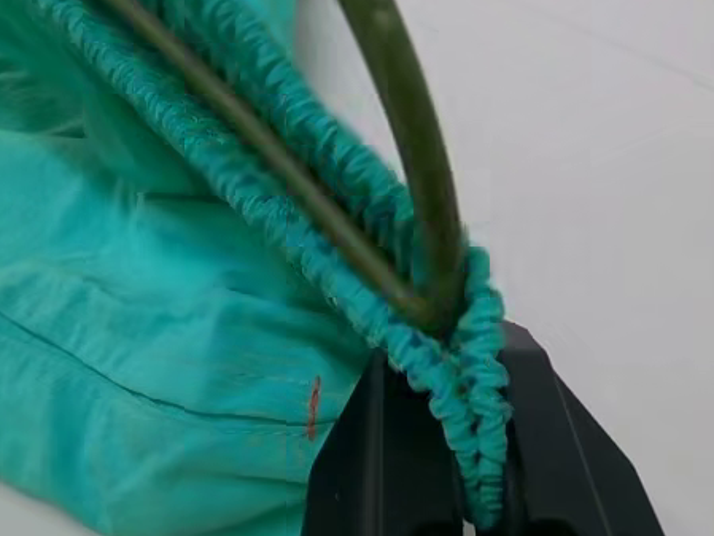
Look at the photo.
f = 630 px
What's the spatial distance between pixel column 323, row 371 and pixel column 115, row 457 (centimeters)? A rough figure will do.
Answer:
About 5 centimeters apart.
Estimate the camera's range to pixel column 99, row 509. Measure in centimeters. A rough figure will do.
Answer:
The camera is 13 centimeters from pixel column 99, row 509.
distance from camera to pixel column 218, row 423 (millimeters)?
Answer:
Pixel column 218, row 423 sits about 114 millimeters away.
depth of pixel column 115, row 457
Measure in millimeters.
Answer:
Roughly 124 millimeters from the viewpoint.
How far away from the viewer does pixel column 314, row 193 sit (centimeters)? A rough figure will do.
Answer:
Around 7 centimeters.
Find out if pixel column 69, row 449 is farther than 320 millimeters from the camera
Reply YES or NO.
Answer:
NO
